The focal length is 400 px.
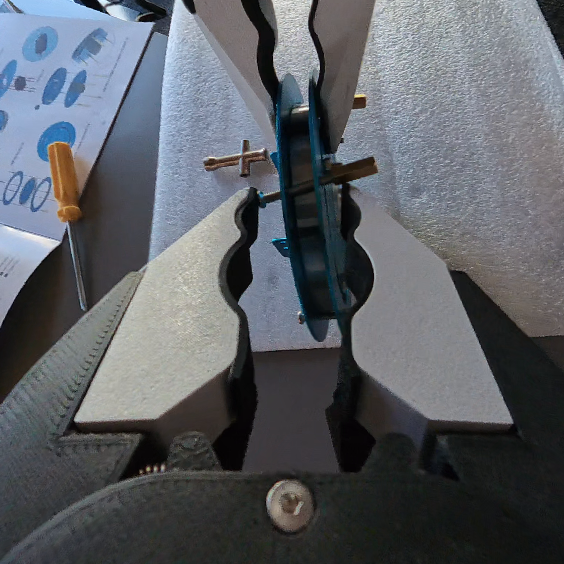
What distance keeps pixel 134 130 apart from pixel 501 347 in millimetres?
325

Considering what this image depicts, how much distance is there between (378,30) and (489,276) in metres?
0.187

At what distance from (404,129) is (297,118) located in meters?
0.128

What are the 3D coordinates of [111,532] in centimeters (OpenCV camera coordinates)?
(-2.0, 2.9, 5.4)

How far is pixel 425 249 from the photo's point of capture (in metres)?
0.099

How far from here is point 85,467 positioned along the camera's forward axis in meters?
0.064

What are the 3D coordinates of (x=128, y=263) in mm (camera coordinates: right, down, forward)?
(-109, -18, 297)

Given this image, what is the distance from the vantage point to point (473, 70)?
0.228 m

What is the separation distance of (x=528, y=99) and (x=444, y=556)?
0.821 feet

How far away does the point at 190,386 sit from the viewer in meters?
0.073

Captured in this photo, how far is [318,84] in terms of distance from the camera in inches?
5.58

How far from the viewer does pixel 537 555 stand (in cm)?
4.9

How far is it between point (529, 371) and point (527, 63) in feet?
0.769

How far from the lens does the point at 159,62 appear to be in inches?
12.80

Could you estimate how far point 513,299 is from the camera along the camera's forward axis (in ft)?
0.663

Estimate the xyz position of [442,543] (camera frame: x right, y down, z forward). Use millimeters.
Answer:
(19, 30, 51)

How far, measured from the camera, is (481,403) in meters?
0.068
